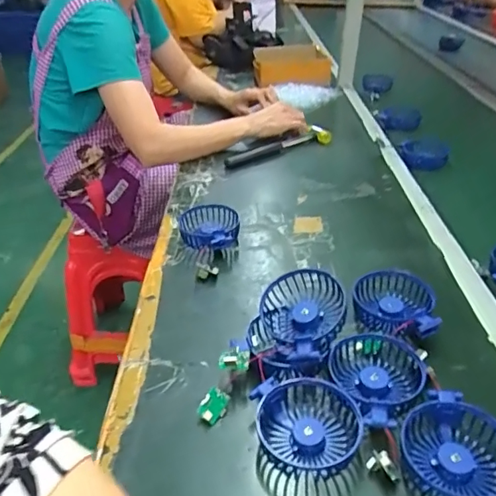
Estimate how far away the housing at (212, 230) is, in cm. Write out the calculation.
Edge pixels: (178, 227), (239, 227)
Actual span ≈ 9.0 cm
Span in pixels = 239 - 178 = 61 px
Focal length ≈ 490 px
Depth = focal length * actual span / span in pixels = 490 * 9.0 / 61 = 72.3 cm
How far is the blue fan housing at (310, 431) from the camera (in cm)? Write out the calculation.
Edge pixels: (256, 426), (364, 426)
Actual span ≈ 9.7 cm
Span in pixels = 364 - 256 = 108 px
Depth = focal length * actual span / span in pixels = 490 * 9.7 / 108 = 44.0 cm
